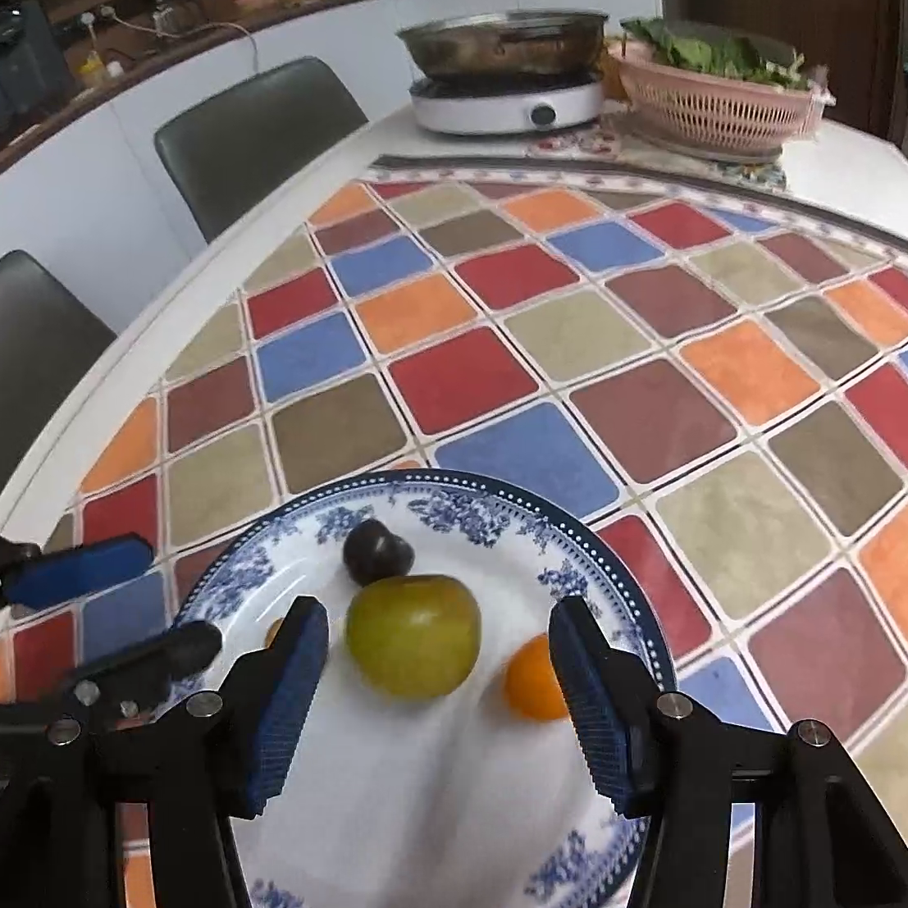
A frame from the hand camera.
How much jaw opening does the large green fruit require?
4.5 cm
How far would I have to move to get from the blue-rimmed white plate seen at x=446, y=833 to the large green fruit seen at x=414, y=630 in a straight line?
8.2 cm
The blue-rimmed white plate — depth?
15.0 cm
